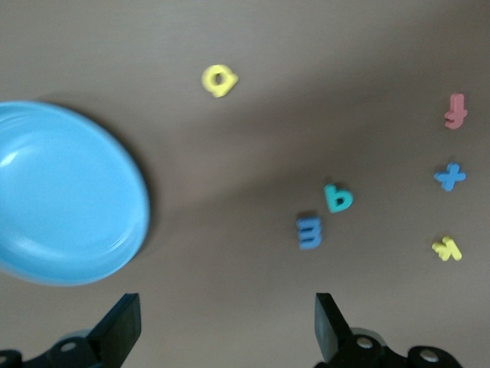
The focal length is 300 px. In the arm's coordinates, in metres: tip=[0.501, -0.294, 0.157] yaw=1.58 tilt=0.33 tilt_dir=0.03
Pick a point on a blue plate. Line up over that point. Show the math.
Blue plate: pixel (75, 206)
Where the gripper would land: (235, 183)
Error right in the picture ≈ -0.173 m
Error up in the picture ≈ -0.019 m
Picture right, in the arm's axes = (cos(yaw), sin(yaw)) = (cos(1.58), sin(1.58)) = (-0.009, 1.000)
Picture up, in the arm's axes = (-sin(yaw), cos(yaw)) = (-1.000, -0.009)
Move = error right × picture right + error up × picture up = -0.173 × (-0.009, 1.000) + (-0.019) × (-1.000, -0.009) = (0.021, -0.173) m
Target = tip + move = (0.501, -0.294) + (0.021, -0.173) = (0.522, -0.467) m
Length of the move = √(0.021² + (-0.173)²) = 0.174 m
Lined up before the move (within 0.02 m)? 0.174 ≥ 0.02, so no
